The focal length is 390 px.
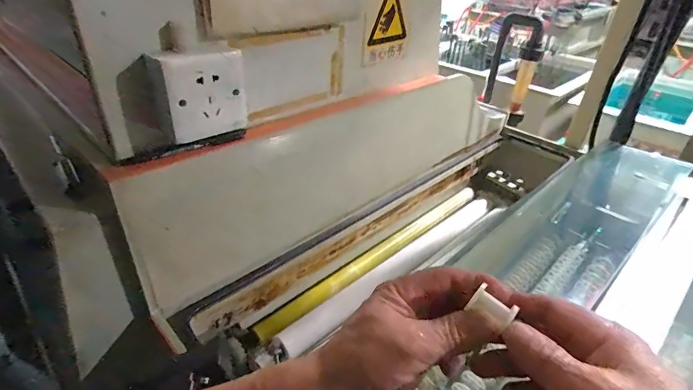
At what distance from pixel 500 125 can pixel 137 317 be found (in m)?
0.956

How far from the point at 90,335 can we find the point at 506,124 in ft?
3.372

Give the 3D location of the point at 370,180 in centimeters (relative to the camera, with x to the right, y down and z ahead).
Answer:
(4.3, -2.7, 70.9)

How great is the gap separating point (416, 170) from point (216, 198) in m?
0.451

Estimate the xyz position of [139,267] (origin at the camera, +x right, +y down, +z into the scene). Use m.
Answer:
(-0.242, 0.085, 0.454)

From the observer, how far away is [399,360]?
0.810 ft

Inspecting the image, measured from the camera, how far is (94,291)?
1.480 feet

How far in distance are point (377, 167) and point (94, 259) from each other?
454 millimetres

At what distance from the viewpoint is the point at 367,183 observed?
706 mm

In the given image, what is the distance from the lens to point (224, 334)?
601mm

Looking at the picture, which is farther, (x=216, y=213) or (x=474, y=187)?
(x=474, y=187)

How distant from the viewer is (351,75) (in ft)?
2.003

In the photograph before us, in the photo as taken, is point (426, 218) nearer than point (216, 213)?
No

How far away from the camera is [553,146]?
100.7 centimetres

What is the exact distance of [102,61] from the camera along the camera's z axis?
40.0 centimetres

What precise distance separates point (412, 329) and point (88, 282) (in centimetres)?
38.2

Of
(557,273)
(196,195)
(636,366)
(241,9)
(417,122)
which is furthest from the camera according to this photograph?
(557,273)

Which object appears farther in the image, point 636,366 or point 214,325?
point 214,325

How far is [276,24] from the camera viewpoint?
1.537ft

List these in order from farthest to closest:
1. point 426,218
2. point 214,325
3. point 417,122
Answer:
point 426,218
point 417,122
point 214,325

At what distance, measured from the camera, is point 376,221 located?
30.57 inches

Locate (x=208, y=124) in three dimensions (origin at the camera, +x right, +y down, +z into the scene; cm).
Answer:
(-15.0, -7.6, 42.4)

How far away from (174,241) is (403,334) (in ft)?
1.099
